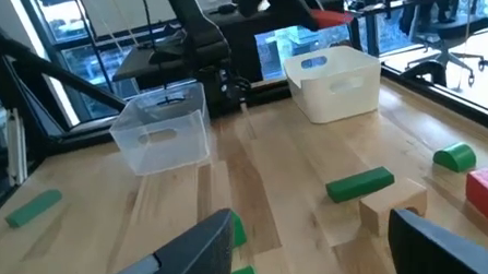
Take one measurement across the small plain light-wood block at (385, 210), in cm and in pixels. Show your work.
True span ≈ 7.0 cm
Endpoints: (361, 222), (426, 190)
Apparent span = √((426 - 361)² + (222 - 190)²) = 72 px
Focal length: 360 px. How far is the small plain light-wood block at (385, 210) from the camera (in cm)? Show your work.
Distance = focal length · true span / apparent span = 360 · 7.0 / 72 = 35.0 cm
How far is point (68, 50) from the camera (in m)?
3.25
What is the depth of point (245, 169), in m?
0.52
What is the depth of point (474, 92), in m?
2.80
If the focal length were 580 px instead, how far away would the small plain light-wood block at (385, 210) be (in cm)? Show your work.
Distance = focal length · true span / apparent span = 580 · 7.0 / 72 = 56.4 cm
